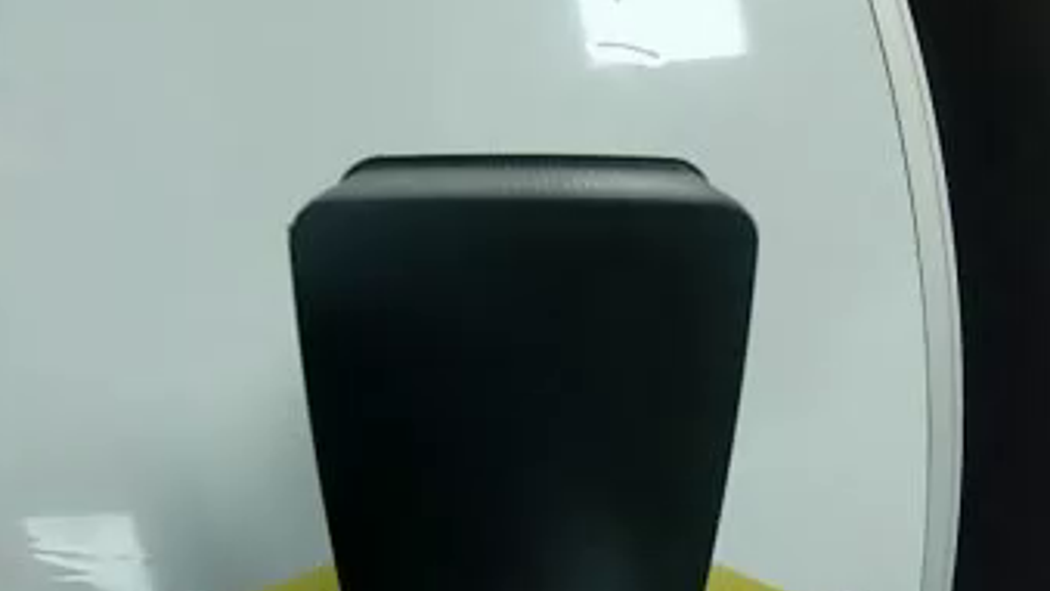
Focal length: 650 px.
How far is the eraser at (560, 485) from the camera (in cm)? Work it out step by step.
Actual span ≈ 4.9 cm
Edges: (320, 485), (723, 485)
Span in the image = 723 − 320 = 403 px
Distance from the camera = focal length × actual span / span in the image = 650 × 4.9 / 403 = 7.9 cm
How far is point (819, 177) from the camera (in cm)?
18.1
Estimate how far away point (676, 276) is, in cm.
6.7
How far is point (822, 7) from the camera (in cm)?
17.6
